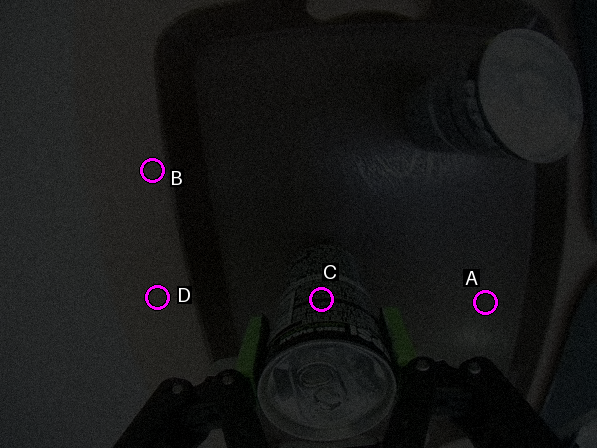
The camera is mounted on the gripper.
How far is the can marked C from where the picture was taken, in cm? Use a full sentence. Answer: From the lens, the can marked C is about 13.8 centimetres away.
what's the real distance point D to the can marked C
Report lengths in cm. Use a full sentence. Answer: A straight line from point D to the can marked C would be 17.8 centimetres long.
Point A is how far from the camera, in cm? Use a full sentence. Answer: The camera is separated from point A by 24.7 centimetres.
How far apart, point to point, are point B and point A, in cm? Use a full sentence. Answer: Point B and point A are 28.3 centimetres apart.
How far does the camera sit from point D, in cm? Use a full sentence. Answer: Point D appears at a camera distance of 26.0 centimetres.
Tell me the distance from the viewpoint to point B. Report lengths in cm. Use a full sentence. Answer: The distance between the lens and point B is 23.2 centimetres.
